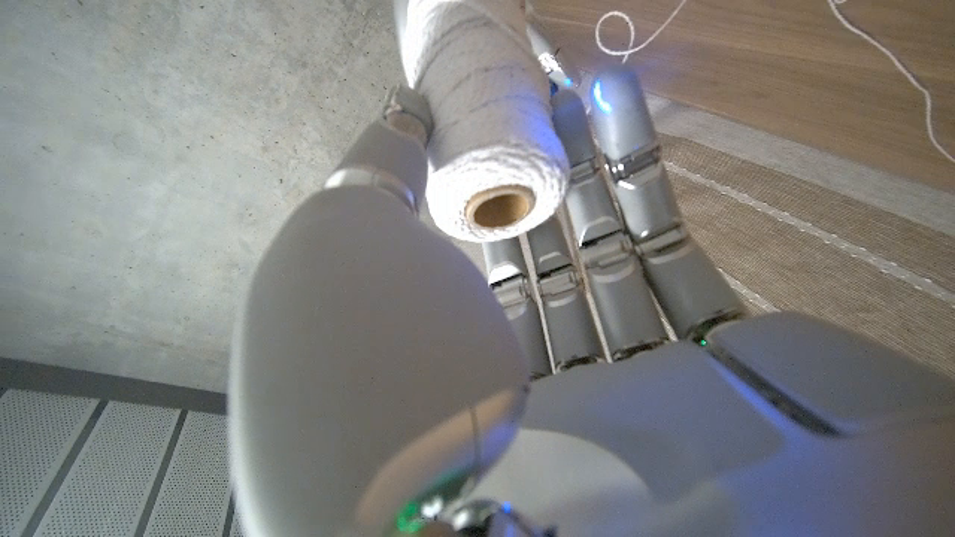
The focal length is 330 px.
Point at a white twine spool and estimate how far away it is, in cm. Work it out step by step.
Position in the image: (472, 69)
Edge pixels: (435, 123), (548, 103)
Size in pixels = √((548 - 435)² + (123 - 103)²) = 115 px
Physical size ≈ 4.0 cm
Depth = focal length × physical size / size in pixels = 330 × 4.0 / 115 = 11.5 cm
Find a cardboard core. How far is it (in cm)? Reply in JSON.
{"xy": [499, 208], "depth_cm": 12.3}
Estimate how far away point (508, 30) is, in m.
0.123
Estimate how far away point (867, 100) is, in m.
0.355
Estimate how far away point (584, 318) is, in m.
0.123
